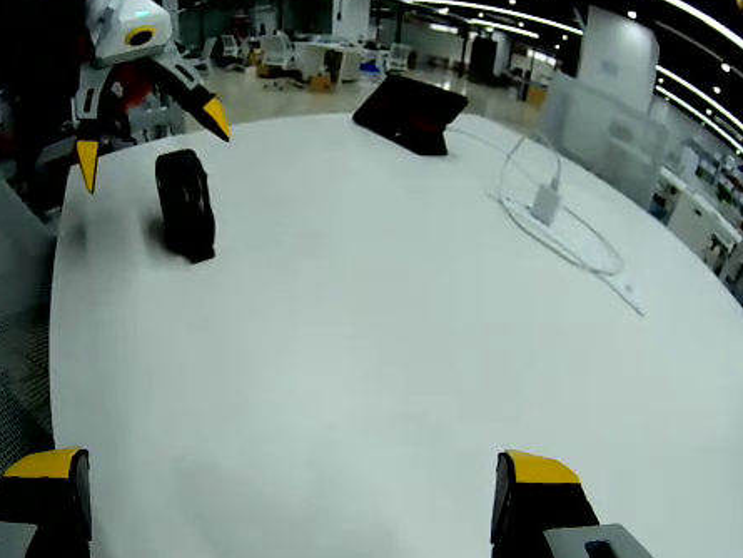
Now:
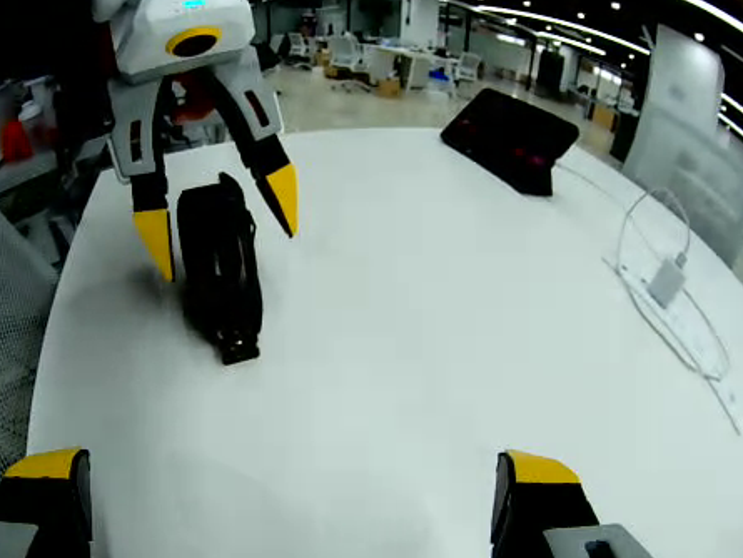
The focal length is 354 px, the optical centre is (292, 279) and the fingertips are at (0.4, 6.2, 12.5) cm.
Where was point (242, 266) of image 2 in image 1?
[201, 196]
